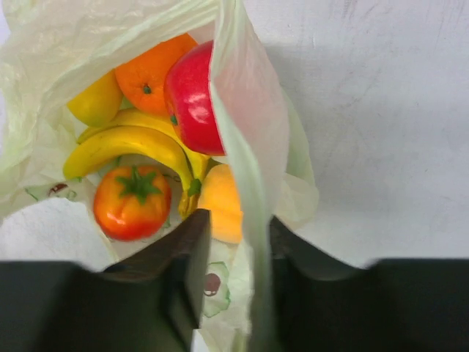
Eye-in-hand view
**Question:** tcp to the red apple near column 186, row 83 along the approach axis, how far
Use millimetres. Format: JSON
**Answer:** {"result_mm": 77}

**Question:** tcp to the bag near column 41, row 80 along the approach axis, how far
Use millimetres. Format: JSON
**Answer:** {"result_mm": 87}

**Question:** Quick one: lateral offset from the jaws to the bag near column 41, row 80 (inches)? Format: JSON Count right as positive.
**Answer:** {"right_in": -4.9}

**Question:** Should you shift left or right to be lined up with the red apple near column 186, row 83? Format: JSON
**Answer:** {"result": "left"}

